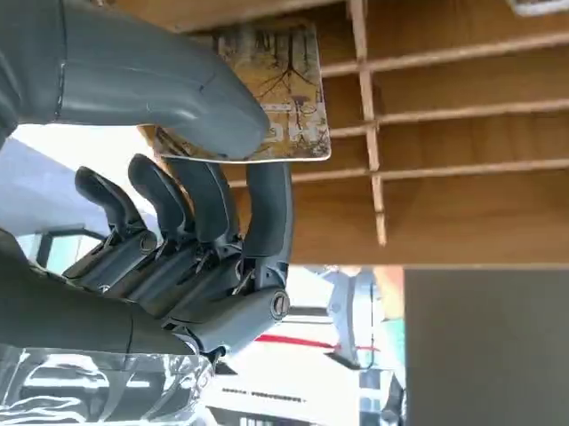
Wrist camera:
In the actual world, the spot at [532, 395] is how far from the spot at [350, 244]? A rough figure will do. Use a full sentence.
The segment joining the spot at [532, 395] and the spot at [350, 244] has a length of 15 centimeters.

Can you tell how far the spot at [508, 18] is from the camera? A rough figure will do. Tell me briefly.
The depth of the spot at [508, 18] is 13 centimeters.

Work out which of the spot at [420, 37] and the spot at [438, 157] is closer to the camera. Use a full sentence.
Looking at the spot at [420, 37] and the spot at [438, 157], the camera sits closer to the spot at [420, 37].

Who's closer to the camera, the spot at [534, 19] or the spot at [350, 244]? Use a full sentence.
Looking at the spot at [534, 19] and the spot at [350, 244], what sits nearer the lens is the spot at [534, 19].

Report the depth value at the spot at [532, 395]. A rough figure will do. Use a full sentence.
Relative to the camera, the spot at [532, 395] sits at a depth of 24 centimeters.

